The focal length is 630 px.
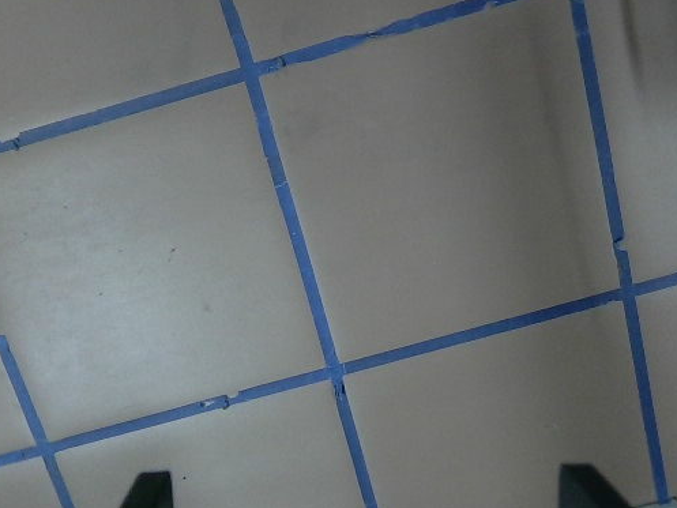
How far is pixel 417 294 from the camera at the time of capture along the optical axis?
1.636 ft

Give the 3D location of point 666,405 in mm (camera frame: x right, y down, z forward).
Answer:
(269, 124, 530)

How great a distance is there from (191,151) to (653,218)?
0.35 meters

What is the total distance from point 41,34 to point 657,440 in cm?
57.7

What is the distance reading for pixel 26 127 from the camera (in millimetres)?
456

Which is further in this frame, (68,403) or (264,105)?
(68,403)

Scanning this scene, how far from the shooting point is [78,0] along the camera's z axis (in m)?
0.44

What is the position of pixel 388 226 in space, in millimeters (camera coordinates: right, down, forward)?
(38, -21, 486)

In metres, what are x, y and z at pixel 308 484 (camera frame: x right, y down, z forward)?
(-0.025, 0.193, 0.530)

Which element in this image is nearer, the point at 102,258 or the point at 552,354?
the point at 102,258

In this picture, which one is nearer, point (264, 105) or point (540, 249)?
point (264, 105)

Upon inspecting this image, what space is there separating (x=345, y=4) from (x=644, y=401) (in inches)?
15.50

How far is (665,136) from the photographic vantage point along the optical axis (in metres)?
0.48

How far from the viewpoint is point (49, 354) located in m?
0.49

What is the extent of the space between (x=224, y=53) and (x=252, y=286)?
174 millimetres

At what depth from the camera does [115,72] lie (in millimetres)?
451

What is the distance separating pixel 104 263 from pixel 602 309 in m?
0.39

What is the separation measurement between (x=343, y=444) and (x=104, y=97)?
0.33 m

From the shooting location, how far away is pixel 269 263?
0.49 meters

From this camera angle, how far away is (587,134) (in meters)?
0.48

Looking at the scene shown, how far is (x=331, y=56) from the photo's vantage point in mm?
457
